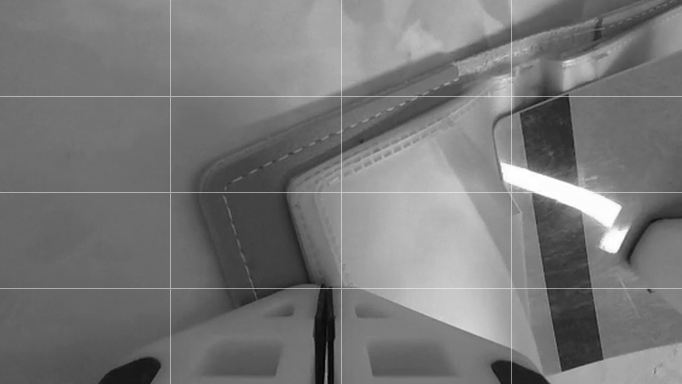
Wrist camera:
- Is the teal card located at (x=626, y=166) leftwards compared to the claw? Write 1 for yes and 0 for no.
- 0
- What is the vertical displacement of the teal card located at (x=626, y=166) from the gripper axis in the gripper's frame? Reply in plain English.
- Estimate: 1.3 centimeters up.
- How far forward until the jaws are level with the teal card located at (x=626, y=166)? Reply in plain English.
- I'd say 3.3 centimeters.
